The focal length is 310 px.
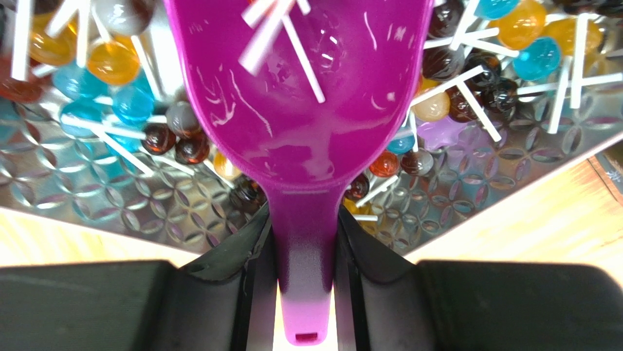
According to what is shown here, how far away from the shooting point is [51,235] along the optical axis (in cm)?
19.9

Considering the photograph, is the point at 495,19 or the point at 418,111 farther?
the point at 418,111

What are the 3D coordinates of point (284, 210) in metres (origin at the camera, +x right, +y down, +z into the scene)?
(-0.007, 0.011, 0.096)

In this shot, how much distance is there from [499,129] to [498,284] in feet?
0.389

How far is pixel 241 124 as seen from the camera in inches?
3.38

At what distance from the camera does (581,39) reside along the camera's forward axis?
0.356 ft

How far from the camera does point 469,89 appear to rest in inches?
4.78

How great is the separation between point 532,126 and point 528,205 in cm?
11.8

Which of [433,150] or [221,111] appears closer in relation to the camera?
[221,111]

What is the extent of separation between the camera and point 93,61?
0.343 ft

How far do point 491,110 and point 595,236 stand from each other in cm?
21.8

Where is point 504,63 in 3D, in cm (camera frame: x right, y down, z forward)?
(7.4, -4.2, 11.6)

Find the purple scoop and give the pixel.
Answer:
(307,109)

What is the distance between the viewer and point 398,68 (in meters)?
0.082

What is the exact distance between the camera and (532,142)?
0.121 meters

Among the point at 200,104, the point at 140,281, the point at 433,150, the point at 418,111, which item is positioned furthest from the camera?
the point at 433,150

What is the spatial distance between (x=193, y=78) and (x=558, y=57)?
126mm

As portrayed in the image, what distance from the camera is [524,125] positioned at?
0.123 metres
